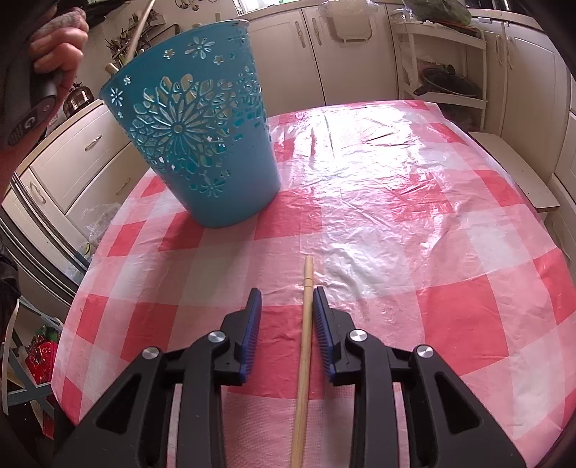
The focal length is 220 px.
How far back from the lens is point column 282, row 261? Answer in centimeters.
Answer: 15.6
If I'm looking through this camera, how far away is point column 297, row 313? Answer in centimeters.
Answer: 12.8
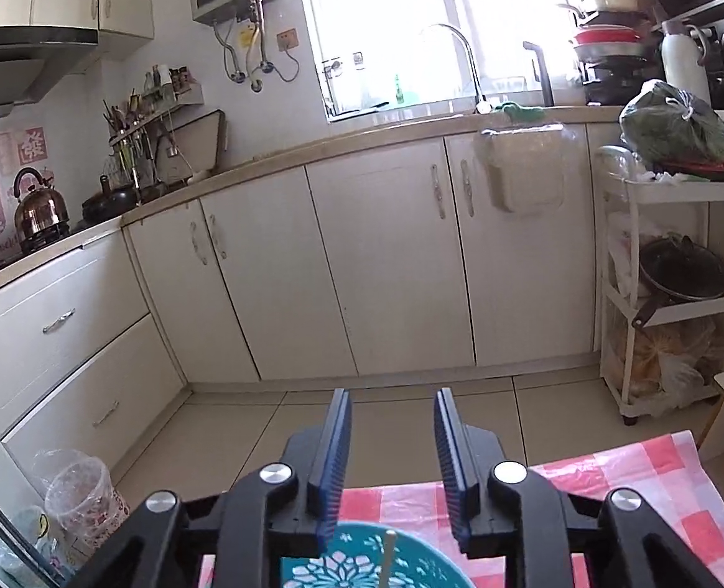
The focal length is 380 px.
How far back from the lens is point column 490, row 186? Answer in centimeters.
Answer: 88.8
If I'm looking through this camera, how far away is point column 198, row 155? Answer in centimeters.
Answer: 149.3
